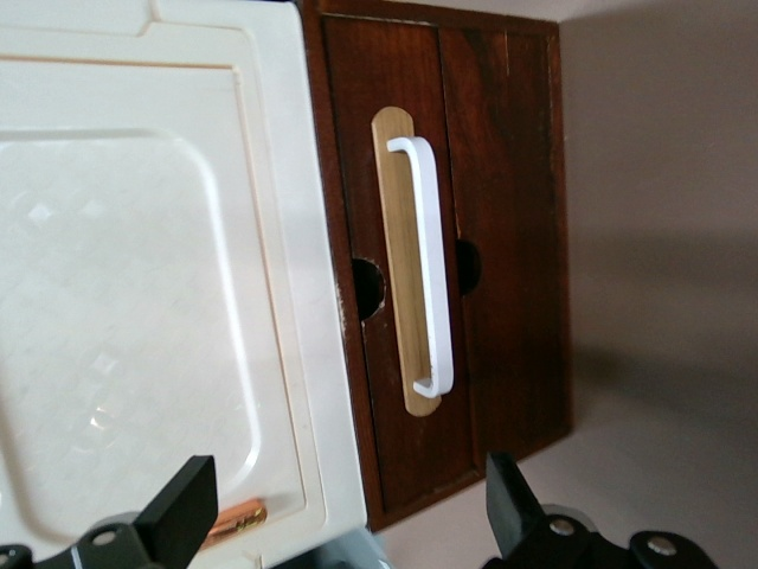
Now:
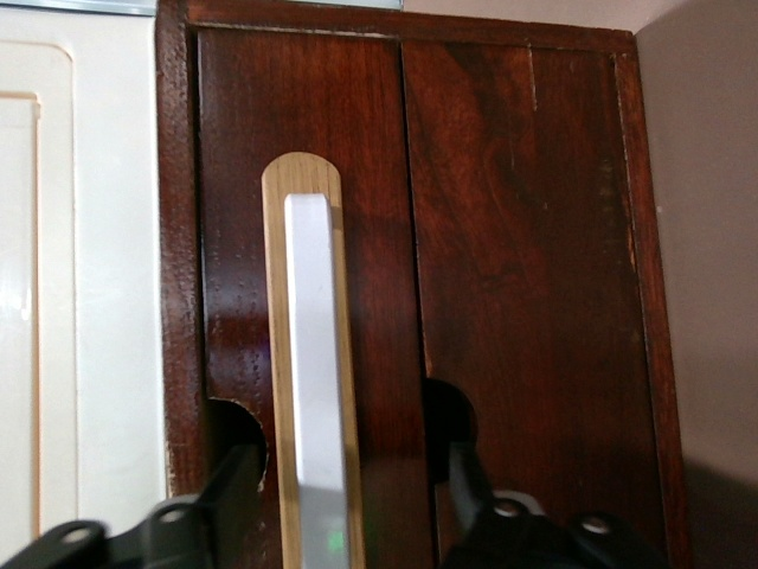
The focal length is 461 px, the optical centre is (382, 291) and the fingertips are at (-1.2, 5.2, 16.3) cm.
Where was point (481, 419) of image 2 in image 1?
[483, 260]
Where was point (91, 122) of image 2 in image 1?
[270, 86]
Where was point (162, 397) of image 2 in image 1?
[331, 259]
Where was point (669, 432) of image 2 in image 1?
[564, 261]
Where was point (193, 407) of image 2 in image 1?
[348, 263]
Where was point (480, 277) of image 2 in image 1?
[482, 181]
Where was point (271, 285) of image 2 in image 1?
[383, 190]
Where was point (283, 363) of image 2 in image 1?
[393, 235]
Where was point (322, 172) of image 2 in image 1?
[404, 119]
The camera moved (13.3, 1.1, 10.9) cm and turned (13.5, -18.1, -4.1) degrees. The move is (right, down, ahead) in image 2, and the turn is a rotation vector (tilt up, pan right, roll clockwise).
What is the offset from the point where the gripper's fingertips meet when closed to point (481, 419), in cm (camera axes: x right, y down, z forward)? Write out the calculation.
Same point in image 1: (483, 260)
Lens distortion: small
With the camera's turn undone = (483, 260) rotated by (-13.5, 18.1, 4.1) degrees = (655, 388)
Shift in x = 655 − 481 = 174 px
Pixels from centre = 655 − 382 = 273 px
Depth = (focal length × move right − pixels from centre × move ahead) ÷ shift = (461 × 13.3 − 273 × 10.9) ÷ 174 = (6131.3 − 2975.7) ÷ 174 = 3155.6 ÷ 174 = 18.1 cm
Right of the camera = (x − centre x) × depth ÷ focal length = (481 − 382) × 18.1 ÷ 461 = 3.9 cm
Down from the camera = (y − centre y) × depth ÷ focal length = (419 − 291) × 18.1 ÷ 461 = 5.0 cm
From the fingertips = (right, down, depth) − fingertips = (3.9, 5.0, 18.1) − (-1.2, 5.2, 16.3) = (5.1, -0.2, 1.8) cm
If I closed now, would that point be between the fingertips? no
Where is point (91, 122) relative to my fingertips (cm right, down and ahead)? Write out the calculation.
Same point in image 1: (270, 86)
Lens distortion: small
With the camera's turn undone = (270, 86) rotated by (-13.5, 18.1, 4.1) degrees = (431, 207)
Shift in x = 431 − 91 = 340 px
Pixels from centre = 431 − 382 = 49 px
Depth = (focal length × move right − pixels from centre × move ahead) ÷ shift = (461 × 13.3 − 49 × 10.9) ÷ 340 = (6131.3 − 534.1) ÷ 340 = 5597.2 ÷ 340 = 16.5 cm
Right of the camera = (x − centre x) × depth ÷ focal length = (91 − 382) × 16.5 ÷ 461 = -10.4 cm
Down from the camera = (y − centre y) × depth ÷ focal length = (122 − 291) × 16.5 ÷ 461 = -6.0 cm
From the fingertips = (right, down, depth) − fingertips = (-10.4, -6.0, 16.5) − (-1.2, 5.2, 16.3) = (-9.2, -11.2, 0.2) cm
If I closed now, would that point be between the fingertips? no
